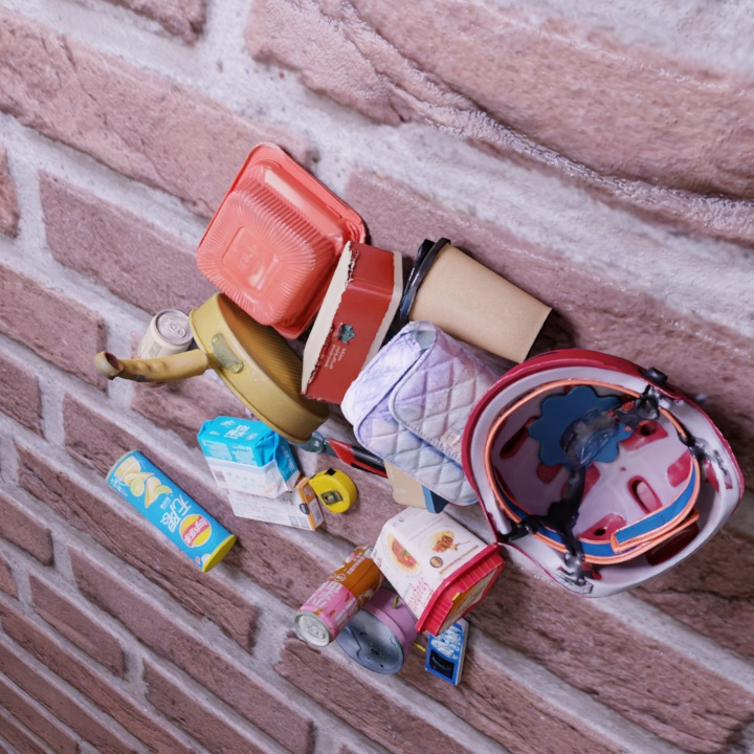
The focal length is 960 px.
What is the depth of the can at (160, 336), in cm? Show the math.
Opposite edges: (138, 345), (193, 345)
Real size ≈ 7.4 cm
Size in pixels = 193 - 138 = 55 px
Depth = focal length * real size / size in pixels = 960 * 7.4 / 55 = 129.2 cm
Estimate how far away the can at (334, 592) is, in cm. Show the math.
Opposite edges: (372, 558), (300, 638)
Real size ≈ 13.9 cm
Size in pixels = sqrt((372 - 300)^2 + (638 - 558)^2) = 108 px
Depth = focal length * real size / size in pixels = 960 * 13.9 / 108 = 123.6 cm
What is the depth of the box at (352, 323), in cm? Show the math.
Opposite edges: (381, 248), (320, 401)
Real size ≈ 17.3 cm
Size in pixels = sqrt((381 - 320)^2 + (401 - 248)^2) = 165 px
Depth = focal length * real size / size in pixels = 960 * 17.3 / 165 = 100.7 cm
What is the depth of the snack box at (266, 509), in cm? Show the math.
Opposite edges: (235, 514), (316, 498)
Real size ≈ 11.5 cm
Size in pixels = sqrt((316 - 235)^2 + (514 - 498)^2) = 83 px
Depth = focal length * real size / size in pixels = 960 * 11.5 / 83 = 133.0 cm
